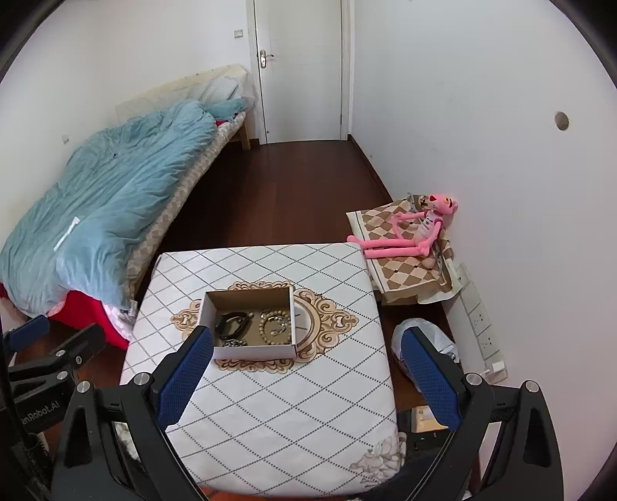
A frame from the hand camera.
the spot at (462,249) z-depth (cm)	72.5
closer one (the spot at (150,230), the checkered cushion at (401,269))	spot at (150,230)
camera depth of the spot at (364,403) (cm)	35.8
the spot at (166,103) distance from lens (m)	1.643
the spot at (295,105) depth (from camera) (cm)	200.7
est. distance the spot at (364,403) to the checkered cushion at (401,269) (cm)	58.7
